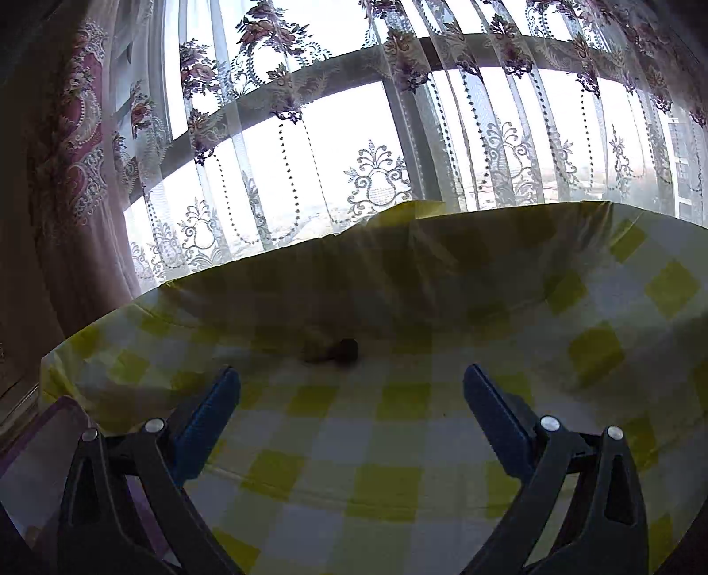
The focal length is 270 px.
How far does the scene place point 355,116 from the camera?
446mm

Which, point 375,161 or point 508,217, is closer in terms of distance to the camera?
point 508,217

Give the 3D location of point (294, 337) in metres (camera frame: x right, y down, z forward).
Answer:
(-0.096, 0.075, 0.434)

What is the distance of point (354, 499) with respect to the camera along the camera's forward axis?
0.18m

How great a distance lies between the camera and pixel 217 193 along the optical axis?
46.2 cm

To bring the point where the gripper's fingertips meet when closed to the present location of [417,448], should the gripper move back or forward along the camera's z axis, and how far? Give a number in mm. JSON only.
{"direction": "forward", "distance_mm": 92}

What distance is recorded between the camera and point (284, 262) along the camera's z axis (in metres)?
0.41

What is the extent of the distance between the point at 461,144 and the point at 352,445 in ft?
1.45

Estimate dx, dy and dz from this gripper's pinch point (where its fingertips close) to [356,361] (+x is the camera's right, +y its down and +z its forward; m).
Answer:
(0.004, 0.062, 0.249)

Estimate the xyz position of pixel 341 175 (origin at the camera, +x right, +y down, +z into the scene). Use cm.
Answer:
(-2.2, -21.8, 48.2)

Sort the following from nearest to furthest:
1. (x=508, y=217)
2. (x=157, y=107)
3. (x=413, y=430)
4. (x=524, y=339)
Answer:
(x=413, y=430) < (x=524, y=339) < (x=508, y=217) < (x=157, y=107)

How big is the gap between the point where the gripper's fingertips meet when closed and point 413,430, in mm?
163

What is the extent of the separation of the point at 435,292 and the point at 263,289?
0.27 metres

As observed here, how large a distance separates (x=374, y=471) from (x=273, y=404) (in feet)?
0.57

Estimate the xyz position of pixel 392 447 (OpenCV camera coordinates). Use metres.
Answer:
(0.038, 0.149, 0.229)

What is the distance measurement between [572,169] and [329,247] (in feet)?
1.38

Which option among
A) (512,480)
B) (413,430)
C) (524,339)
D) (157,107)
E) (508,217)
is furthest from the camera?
(157,107)

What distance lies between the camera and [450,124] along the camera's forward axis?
0.36 m

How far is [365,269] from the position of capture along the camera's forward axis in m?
0.39

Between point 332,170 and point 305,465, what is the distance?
1.550ft

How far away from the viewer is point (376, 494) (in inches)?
7.25

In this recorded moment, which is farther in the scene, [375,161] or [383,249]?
[375,161]

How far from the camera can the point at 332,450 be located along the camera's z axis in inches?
9.51

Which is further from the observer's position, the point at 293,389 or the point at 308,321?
the point at 308,321

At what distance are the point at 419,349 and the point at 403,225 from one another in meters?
0.17

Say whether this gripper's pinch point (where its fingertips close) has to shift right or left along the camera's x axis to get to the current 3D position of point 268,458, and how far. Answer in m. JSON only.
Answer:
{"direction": "left", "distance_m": 0.092}

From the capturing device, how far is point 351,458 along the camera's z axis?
228 mm
